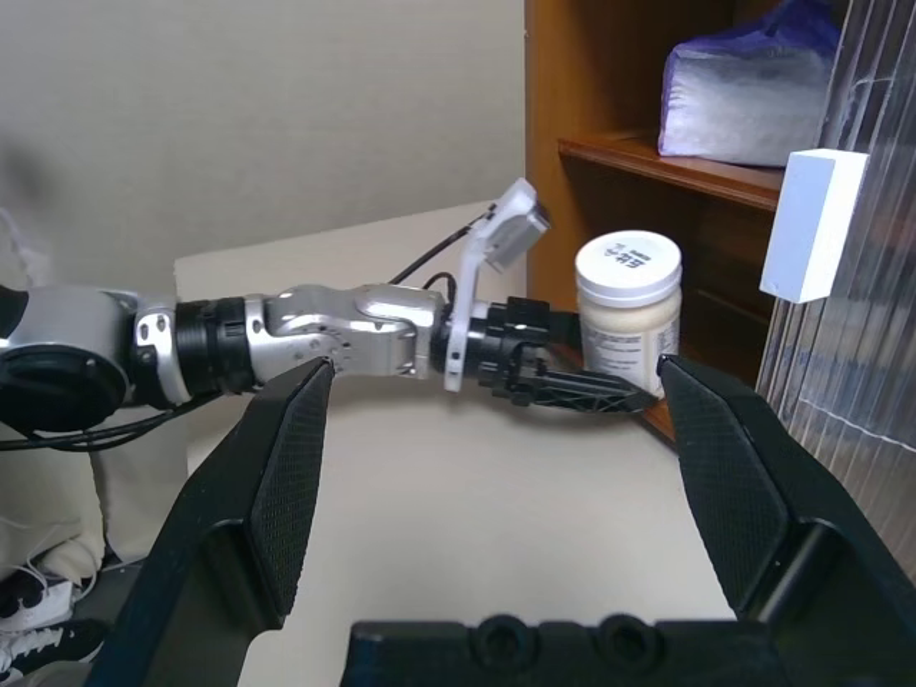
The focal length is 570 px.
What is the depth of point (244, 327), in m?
0.32
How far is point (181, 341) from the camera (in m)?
0.31
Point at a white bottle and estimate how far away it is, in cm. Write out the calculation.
Position in the image: (627, 271)
Edges: (628, 231), (628, 379)
Apparent size = 379 − 231 = 148 px
Actual size ≈ 8.7 cm
Depth = focal length × actual size ÷ apparent size = 570 × 8.7 ÷ 148 = 33.5 cm
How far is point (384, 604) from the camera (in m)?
0.28
